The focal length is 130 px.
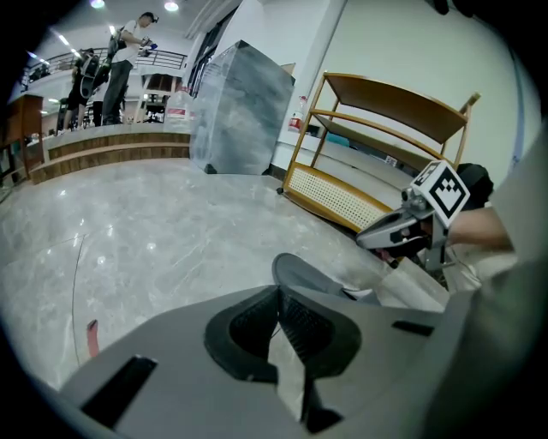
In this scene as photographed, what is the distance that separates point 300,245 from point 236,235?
192 mm

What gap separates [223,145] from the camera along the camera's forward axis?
2.210 ft

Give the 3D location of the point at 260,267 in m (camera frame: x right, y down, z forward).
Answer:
(-0.031, 0.107, 0.274)

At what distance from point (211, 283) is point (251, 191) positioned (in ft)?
1.683

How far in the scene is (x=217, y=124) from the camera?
57.7 centimetres

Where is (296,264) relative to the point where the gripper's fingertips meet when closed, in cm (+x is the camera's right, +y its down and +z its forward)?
(4.0, 4.5, 15.9)

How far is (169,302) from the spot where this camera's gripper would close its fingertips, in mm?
199

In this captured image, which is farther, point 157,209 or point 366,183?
point 366,183

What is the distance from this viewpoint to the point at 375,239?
0.172m

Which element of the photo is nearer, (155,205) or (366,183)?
(155,205)

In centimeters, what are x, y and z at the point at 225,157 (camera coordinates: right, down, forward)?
(-30.5, -38.7, 72.6)

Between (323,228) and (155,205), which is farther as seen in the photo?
(323,228)

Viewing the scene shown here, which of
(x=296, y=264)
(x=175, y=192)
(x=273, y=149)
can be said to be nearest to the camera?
(x=296, y=264)

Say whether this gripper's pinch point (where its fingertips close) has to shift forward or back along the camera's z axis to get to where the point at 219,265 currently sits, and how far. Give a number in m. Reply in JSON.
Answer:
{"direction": "forward", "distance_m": 0.138}

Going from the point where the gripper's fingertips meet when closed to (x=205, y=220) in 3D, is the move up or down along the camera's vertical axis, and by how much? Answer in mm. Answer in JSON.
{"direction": "up", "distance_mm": 50}

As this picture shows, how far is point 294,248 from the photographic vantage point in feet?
1.199

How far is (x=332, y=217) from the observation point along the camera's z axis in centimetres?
53.7

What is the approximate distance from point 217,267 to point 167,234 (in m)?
0.159

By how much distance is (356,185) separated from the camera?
680 millimetres

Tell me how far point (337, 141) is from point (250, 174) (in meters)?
0.650

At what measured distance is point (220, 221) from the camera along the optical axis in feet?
1.212

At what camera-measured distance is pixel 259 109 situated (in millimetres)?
675

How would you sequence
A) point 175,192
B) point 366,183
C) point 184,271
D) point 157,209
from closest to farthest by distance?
point 184,271 < point 157,209 < point 175,192 < point 366,183

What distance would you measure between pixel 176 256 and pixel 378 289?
53.9cm

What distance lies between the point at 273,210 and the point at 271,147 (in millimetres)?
661

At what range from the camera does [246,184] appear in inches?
28.26

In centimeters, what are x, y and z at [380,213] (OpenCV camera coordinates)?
(39.9, -2.1, 40.5)
